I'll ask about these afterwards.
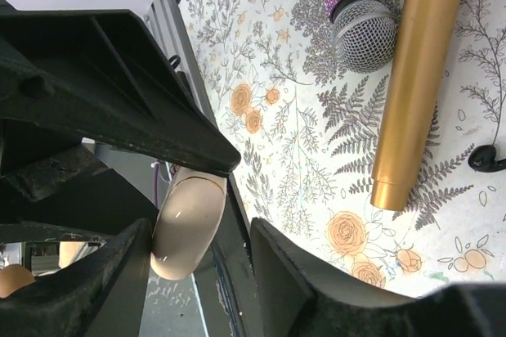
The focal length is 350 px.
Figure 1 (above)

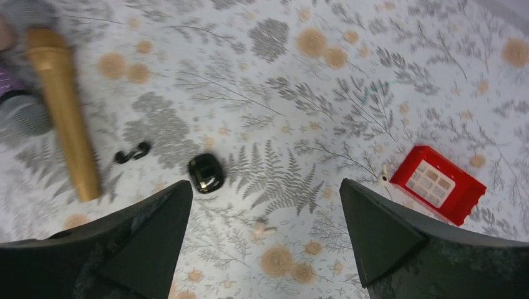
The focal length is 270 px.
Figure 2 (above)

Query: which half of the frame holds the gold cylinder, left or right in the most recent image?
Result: Left.
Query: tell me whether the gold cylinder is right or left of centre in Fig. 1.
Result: Right.
